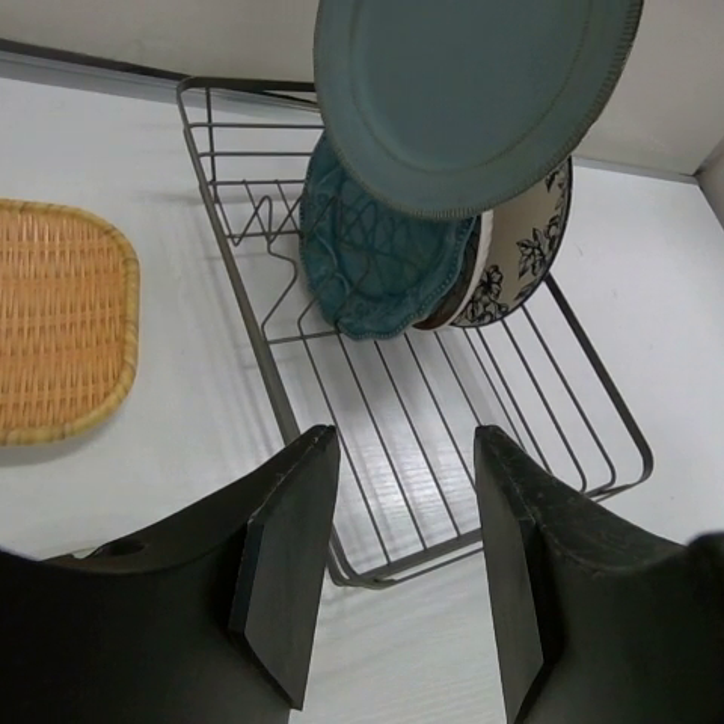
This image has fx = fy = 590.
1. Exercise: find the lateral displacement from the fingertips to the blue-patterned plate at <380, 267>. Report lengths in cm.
2.9 cm left
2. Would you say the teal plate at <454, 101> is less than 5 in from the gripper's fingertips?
No
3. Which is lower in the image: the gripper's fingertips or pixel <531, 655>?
Pixel <531, 655>
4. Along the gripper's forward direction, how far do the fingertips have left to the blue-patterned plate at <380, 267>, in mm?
272 mm
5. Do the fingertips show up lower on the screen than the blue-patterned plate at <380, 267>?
Yes
